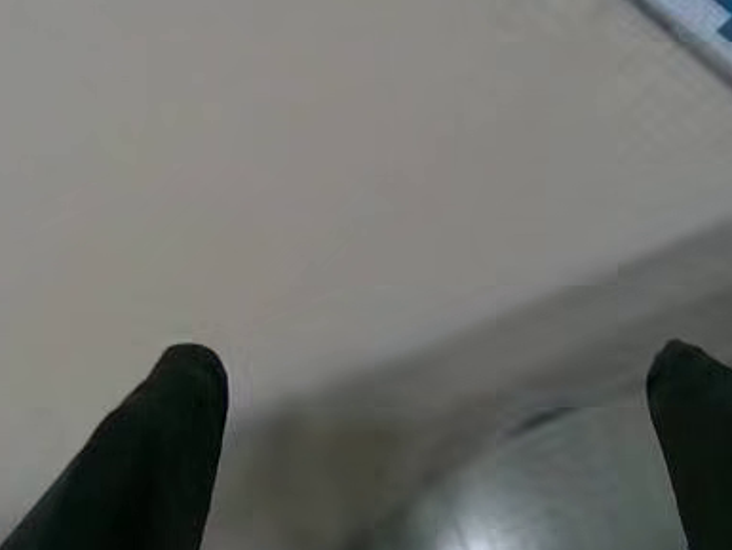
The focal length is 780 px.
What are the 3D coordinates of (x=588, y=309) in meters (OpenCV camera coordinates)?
(0.083, 0.013, 0.284)

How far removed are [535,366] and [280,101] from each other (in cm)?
14.3

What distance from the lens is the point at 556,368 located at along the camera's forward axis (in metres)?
0.301

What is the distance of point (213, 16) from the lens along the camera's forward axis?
0.316m

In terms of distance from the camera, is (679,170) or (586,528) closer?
(679,170)

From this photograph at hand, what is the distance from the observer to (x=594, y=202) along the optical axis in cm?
27.9

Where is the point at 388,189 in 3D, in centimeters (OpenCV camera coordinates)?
(0.8, -3.2, 28.7)

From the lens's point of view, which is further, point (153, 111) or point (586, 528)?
point (586, 528)

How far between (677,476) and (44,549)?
0.072m

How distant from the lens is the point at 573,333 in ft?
0.950

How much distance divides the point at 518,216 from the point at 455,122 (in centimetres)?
4.4

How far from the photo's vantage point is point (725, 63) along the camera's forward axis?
0.285m

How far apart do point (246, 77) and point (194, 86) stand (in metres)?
0.021

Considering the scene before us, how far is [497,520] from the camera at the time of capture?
65.9 cm

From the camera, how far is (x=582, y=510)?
654 mm

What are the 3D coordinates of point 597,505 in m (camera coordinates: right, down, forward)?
(0.197, 0.196, 0.654)

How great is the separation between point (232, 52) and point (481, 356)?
0.157 meters

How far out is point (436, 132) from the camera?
0.958 feet

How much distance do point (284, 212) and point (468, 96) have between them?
84mm

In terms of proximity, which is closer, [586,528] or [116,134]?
[116,134]

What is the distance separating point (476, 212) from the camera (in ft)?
0.923
